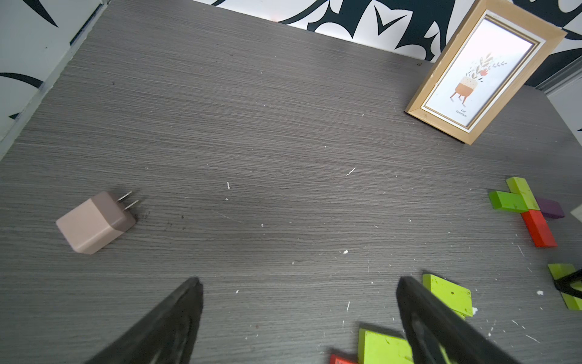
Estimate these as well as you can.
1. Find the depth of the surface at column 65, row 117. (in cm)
26.1 cm
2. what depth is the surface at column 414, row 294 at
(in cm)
8.3 cm
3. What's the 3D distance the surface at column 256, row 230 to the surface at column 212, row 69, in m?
0.272 m
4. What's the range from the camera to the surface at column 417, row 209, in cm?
31.8 cm
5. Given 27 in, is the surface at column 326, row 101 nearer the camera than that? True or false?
True
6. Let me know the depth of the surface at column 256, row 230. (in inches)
9.9 in
